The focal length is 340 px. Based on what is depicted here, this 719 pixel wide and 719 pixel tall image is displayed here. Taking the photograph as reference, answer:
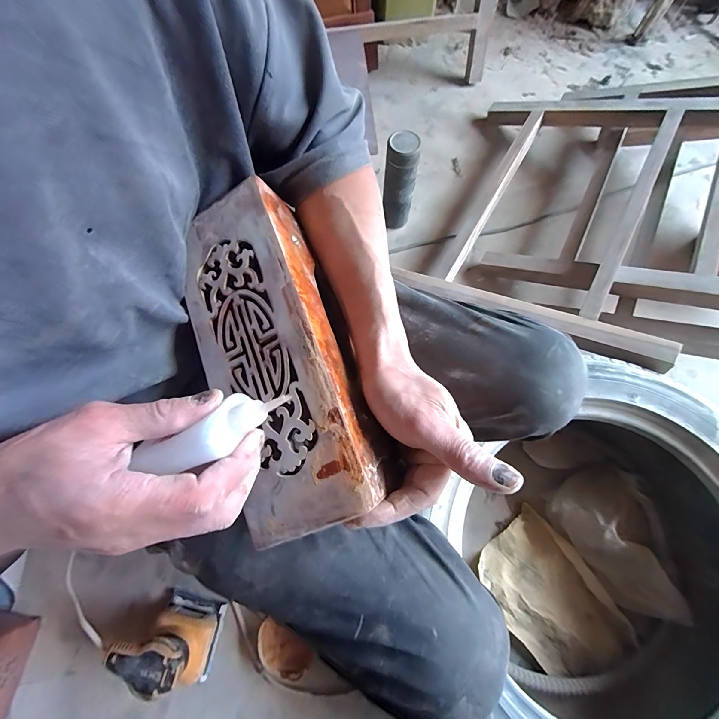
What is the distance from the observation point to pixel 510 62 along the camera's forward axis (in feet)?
3.535

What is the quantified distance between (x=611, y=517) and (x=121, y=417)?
72.1 cm

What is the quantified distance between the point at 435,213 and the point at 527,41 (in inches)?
30.91

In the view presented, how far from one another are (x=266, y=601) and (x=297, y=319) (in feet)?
0.774

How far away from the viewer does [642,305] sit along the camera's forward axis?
664 mm

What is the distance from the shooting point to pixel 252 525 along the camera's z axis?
0.762 ft

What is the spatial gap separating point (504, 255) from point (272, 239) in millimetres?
660

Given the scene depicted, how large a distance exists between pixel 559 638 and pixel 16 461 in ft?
2.598

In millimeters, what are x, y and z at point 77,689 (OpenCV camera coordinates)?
(-491, 574, 595)

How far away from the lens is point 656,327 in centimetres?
64.3

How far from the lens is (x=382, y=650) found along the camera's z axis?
24.7 centimetres

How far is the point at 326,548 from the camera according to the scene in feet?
0.935

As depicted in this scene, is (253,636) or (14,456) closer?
(14,456)

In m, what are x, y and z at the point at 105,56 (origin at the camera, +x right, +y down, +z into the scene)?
(-0.128, -0.152, 0.172)

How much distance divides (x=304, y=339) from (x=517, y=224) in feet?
2.715

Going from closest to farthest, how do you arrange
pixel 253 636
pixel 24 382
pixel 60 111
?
1. pixel 60 111
2. pixel 24 382
3. pixel 253 636

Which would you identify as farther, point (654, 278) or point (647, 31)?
point (647, 31)

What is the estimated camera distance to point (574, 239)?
76.3 cm

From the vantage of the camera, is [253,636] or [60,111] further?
[253,636]

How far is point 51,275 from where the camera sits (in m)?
0.187

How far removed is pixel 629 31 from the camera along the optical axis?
3.755 feet

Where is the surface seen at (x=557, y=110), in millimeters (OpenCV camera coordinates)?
(496, -623, 858)

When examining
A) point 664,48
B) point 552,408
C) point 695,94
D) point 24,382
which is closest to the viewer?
point 24,382
